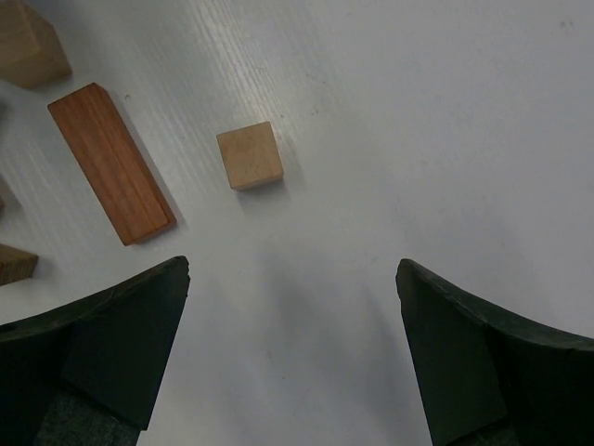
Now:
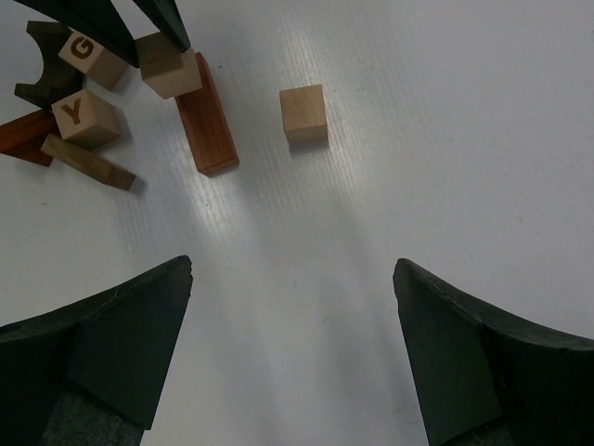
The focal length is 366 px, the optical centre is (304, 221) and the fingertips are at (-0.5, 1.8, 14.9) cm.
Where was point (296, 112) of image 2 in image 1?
[243, 161]
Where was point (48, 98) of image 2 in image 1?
out of view
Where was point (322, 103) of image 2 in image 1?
[273, 143]
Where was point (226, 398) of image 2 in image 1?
out of view
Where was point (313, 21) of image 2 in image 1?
[242, 26]
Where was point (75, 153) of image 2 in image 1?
out of view
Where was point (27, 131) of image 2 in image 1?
out of view
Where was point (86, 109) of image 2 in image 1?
out of view
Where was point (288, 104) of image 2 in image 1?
[230, 151]
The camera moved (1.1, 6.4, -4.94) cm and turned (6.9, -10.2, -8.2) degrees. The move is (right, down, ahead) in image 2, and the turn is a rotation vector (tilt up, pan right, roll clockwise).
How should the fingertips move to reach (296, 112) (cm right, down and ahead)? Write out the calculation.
In image 1: (243, 161)
Lens distortion: small
With the camera's turn undone = (243, 161) rotated by (-6.9, 10.2, 8.2) degrees = (315, 203)
Shift in y = 203 − 112 = 91 px
Pixels from centre = 203 − 221 = -18 px
Depth = (focal length × move down − pixels from centre × move ahead) ÷ shift = (366 × 6.4 − (-18) × (-4.94)) ÷ 91 = (2342.4 − 88.92) ÷ 91 = 2253.48 ÷ 91 = 24.8 cm
Right of the camera = (x − centre x) × depth ÷ focal length = (296 − 304) × 24.8 ÷ 366 = -0.5 cm
Down from the camera = (y − centre y) × depth ÷ focal length = (112 − 221) × 24.8 ÷ 366 = -7.4 cm
From the fingertips = (right, down, depth) − fingertips = (-0.5, -7.4, 24.8) − (-0.5, 1.8, 14.9) = (0.0, -9.2, 9.9) cm
Between the fingers? no
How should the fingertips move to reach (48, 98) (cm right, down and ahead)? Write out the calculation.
In image 1: out of view, so can't triangulate
Depth by eye ≈ 27.2 cm
Right of the camera ≈ -19.3 cm
Down from the camera ≈ -9.3 cm
From the fingertips = (right, down, depth) − fingertips = (-19.3, -9.3, 27.2) − (-0.5, 1.8, 14.9) = (-18.8, -11.1, 12.3) cm
Between the fingers? no
